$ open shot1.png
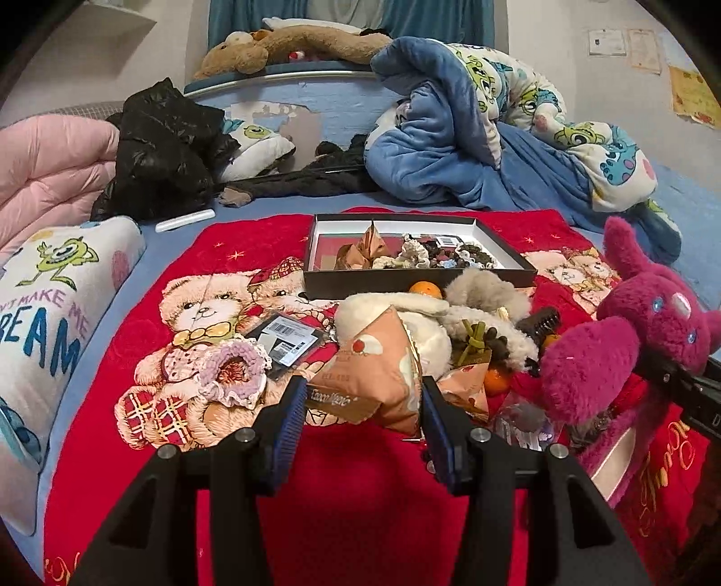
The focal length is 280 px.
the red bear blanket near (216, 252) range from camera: 41.0cm.
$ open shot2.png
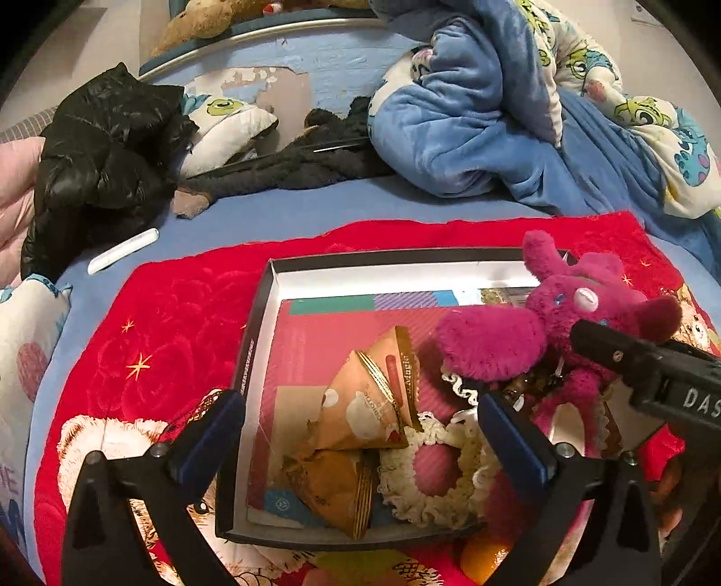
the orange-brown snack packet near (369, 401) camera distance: 12.8cm.
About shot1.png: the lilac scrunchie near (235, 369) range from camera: 22.3cm.
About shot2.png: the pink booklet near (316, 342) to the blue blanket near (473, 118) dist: 46.0cm.
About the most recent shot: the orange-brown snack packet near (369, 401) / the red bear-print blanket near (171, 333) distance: 20.0cm.
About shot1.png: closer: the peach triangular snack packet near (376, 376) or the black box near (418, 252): The peach triangular snack packet.
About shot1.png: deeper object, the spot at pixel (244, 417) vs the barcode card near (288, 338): The barcode card near (288, 338).
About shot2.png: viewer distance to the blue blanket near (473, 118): 37.0cm.
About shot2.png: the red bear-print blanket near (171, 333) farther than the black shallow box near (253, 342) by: 3.3cm.
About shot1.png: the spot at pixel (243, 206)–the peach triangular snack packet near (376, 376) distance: 75.6cm.
